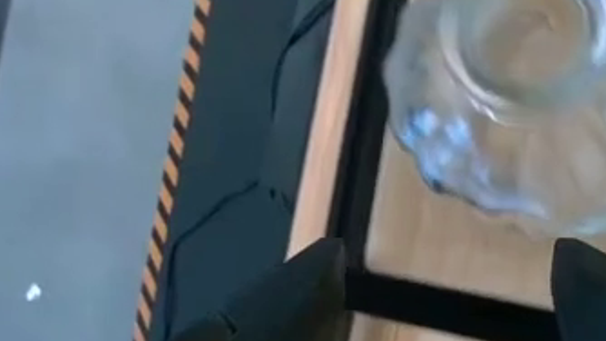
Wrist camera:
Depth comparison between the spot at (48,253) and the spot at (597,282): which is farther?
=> the spot at (48,253)
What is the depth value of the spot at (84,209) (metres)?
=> 1.46 m
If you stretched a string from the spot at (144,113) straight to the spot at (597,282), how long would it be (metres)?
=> 1.40 m
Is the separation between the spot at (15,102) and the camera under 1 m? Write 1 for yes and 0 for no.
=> 0
